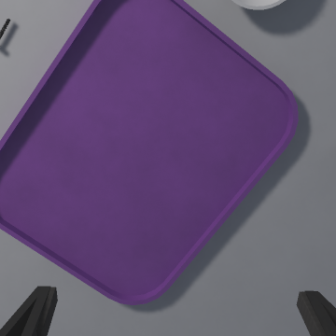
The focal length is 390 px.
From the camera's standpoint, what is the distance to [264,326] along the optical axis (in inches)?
17.94

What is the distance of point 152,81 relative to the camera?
37.7cm

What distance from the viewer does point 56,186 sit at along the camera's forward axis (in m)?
0.394

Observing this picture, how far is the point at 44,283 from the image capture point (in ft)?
1.382

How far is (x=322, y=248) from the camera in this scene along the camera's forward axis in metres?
0.437

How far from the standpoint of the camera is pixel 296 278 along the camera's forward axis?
0.444m

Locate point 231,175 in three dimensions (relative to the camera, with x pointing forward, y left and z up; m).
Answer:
(0.406, -0.064, -0.007)

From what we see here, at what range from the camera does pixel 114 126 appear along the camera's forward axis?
0.384 m

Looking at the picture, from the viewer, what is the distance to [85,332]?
1.443 ft

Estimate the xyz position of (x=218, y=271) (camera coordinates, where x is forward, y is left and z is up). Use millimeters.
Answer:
(434, -55, -113)

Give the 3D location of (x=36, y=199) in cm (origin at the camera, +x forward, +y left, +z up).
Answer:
(39.5, 13.5, -3.2)

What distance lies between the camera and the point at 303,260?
1.441 feet
